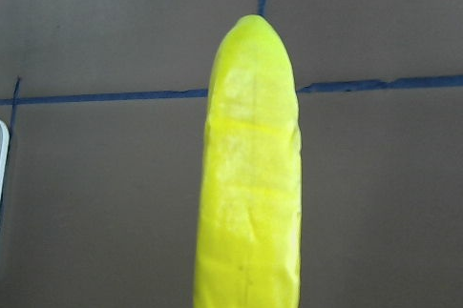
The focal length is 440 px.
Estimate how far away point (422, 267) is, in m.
0.380
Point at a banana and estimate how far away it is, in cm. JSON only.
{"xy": [249, 221], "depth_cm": 12.9}
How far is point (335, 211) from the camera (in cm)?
42.1
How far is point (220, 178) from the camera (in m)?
0.133
